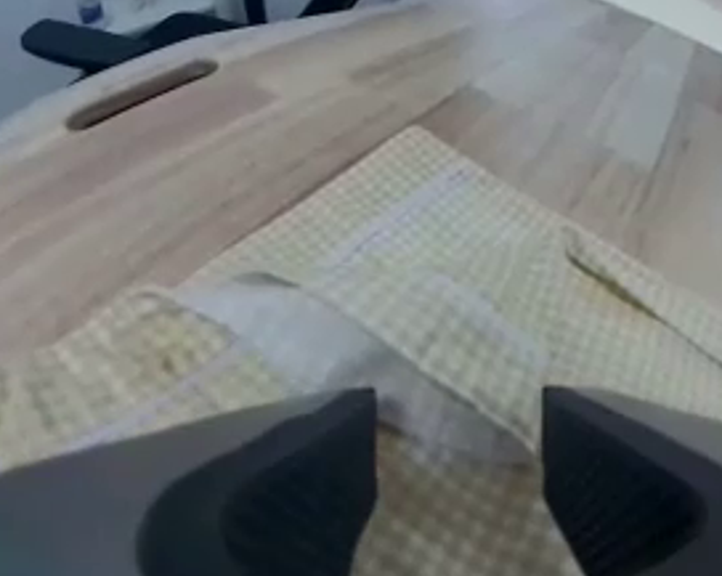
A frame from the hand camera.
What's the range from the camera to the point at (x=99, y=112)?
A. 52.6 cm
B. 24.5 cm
B

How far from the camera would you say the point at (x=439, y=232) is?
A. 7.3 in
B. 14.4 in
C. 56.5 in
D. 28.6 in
A

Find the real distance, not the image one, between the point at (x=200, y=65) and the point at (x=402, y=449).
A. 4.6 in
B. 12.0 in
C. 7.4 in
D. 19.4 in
B

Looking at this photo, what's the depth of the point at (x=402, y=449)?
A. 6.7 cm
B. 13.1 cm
B

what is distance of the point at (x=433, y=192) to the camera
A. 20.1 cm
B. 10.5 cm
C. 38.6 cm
A

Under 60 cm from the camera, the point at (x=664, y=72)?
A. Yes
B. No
A

